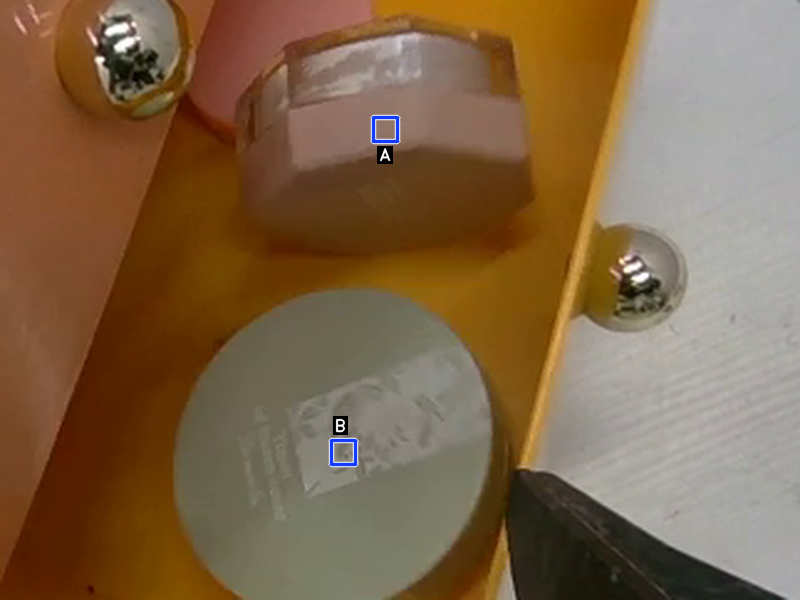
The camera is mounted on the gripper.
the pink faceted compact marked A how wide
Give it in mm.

63 millimeters.

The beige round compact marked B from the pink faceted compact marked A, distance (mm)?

67 millimeters.

